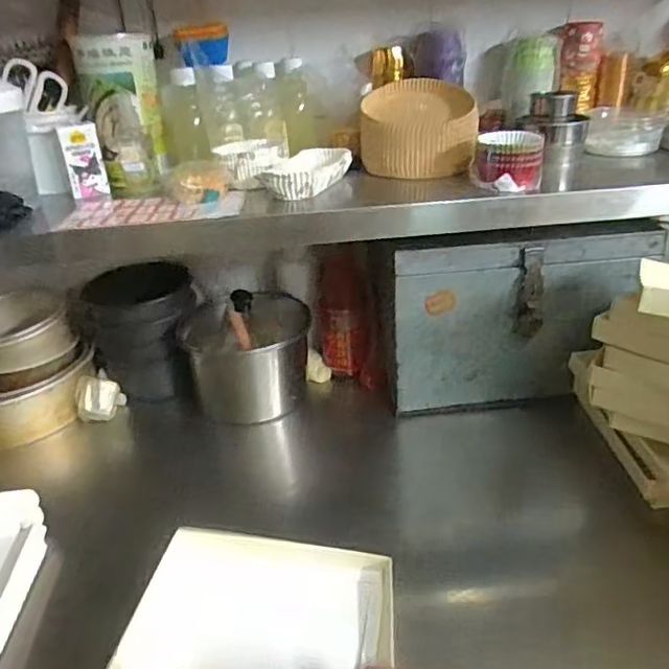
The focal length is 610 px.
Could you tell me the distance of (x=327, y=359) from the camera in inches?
37.16

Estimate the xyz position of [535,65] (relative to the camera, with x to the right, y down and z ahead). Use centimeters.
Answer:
(27.4, -36.6, 82.7)

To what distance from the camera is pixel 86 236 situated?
38.07 inches

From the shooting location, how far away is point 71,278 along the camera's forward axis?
979 millimetres

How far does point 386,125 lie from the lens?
2.549ft

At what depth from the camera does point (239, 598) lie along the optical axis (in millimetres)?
588

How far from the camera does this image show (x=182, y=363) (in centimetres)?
93.2

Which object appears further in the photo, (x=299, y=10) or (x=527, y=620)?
(x=299, y=10)

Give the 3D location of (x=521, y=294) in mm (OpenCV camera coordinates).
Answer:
(240, -52, 780)

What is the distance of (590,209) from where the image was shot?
0.72m

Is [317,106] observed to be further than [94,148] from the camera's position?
Yes

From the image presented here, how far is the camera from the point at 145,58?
2.526 feet

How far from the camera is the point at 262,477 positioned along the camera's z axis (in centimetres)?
95.7

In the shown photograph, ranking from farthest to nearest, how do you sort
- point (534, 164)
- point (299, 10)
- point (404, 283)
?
point (299, 10)
point (404, 283)
point (534, 164)

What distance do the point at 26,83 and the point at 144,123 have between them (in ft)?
0.46

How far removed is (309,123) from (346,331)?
1.014ft

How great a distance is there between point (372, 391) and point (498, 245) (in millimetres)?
307

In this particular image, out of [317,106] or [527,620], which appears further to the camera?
[317,106]

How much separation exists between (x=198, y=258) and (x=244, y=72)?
1.055 ft

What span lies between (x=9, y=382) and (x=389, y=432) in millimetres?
565

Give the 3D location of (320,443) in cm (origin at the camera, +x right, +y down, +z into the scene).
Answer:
(-2.2, 17.2, 95.5)

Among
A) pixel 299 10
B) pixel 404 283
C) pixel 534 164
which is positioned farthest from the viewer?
pixel 299 10

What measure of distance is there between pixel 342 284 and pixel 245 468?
32.9cm
